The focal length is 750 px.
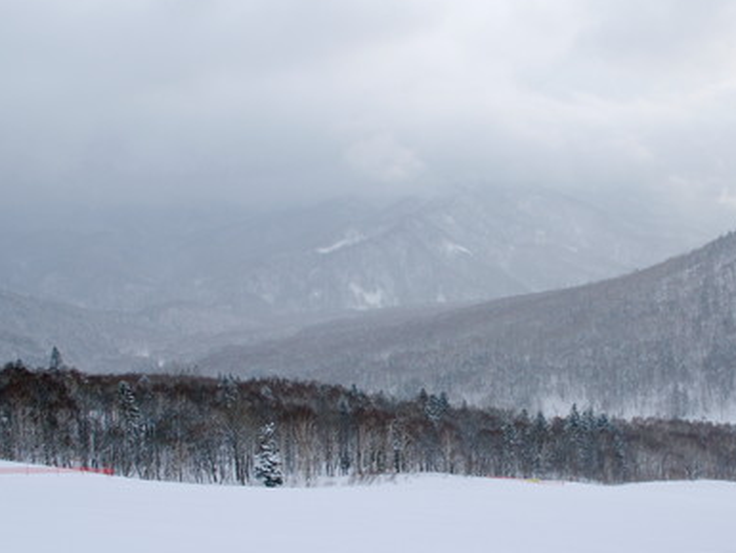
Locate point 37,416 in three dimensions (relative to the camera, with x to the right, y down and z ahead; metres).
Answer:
(-31.08, 13.62, 76.59)

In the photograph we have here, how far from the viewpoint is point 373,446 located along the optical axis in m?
77.9

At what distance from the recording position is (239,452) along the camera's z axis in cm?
7712

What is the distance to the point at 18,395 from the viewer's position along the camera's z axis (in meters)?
76.9

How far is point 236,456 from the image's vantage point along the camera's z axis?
7753 cm

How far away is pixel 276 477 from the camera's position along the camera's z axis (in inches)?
2495

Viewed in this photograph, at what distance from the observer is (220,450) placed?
265 feet

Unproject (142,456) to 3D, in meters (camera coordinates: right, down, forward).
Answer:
(-22.46, 18.45, 79.34)

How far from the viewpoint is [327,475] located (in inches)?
3118

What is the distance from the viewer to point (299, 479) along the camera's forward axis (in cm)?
7617

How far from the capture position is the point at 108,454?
78907 millimetres

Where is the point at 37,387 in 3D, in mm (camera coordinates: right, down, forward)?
(-34113, 11958, 84381)
